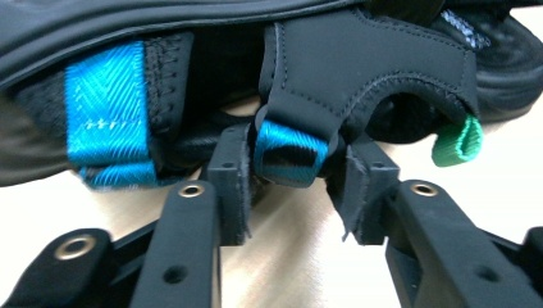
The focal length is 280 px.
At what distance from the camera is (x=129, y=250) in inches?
2.59

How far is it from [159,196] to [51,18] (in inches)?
3.06

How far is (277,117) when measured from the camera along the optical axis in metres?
0.10

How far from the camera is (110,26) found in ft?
0.30

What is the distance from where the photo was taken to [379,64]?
10.1 cm

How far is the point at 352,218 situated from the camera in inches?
3.37

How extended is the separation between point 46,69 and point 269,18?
78mm

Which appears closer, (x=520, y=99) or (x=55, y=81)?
(x=55, y=81)

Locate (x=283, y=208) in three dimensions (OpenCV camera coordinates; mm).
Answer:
(5, 25, 128)

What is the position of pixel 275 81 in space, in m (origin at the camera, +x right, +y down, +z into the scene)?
(0.002, -0.026, 0.098)

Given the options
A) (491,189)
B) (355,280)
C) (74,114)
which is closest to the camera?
(74,114)

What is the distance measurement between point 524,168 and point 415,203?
11.8 centimetres

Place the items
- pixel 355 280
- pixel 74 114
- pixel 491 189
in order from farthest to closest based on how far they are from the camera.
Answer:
pixel 491 189
pixel 355 280
pixel 74 114

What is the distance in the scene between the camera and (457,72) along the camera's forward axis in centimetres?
10.5

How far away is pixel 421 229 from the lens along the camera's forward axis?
61mm

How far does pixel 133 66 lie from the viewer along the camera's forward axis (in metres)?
0.09

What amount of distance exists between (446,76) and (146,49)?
0.11m

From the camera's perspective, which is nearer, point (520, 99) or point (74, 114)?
point (74, 114)

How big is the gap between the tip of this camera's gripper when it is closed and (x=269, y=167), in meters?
0.02

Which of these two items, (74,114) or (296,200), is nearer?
(74,114)

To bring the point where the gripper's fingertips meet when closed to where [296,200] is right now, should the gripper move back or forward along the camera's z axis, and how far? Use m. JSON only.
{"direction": "forward", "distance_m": 0.022}

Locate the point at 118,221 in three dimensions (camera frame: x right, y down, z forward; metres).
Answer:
(-0.068, 0.030, 0.122)

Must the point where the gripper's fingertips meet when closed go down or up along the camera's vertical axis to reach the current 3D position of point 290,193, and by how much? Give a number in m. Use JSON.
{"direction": "down", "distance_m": 0.023}

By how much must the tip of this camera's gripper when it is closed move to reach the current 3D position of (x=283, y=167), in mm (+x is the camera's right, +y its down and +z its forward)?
(-1, 9, -14)

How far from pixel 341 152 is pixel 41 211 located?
133 millimetres

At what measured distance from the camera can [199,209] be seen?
0.220 feet
